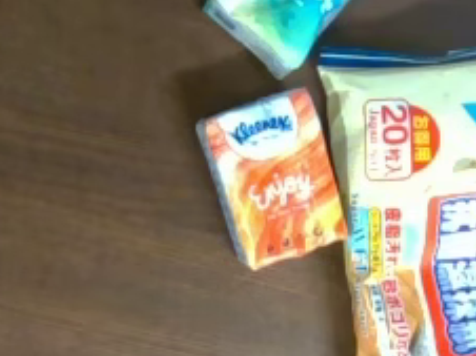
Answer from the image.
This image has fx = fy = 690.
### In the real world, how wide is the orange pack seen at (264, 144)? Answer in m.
I'd estimate 0.054 m.

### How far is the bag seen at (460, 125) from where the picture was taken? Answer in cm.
Somewhere near 31.9 cm.

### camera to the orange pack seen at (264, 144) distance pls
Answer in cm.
Somewhere near 31.1 cm.

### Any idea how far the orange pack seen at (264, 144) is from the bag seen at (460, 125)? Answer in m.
Around 0.094 m.

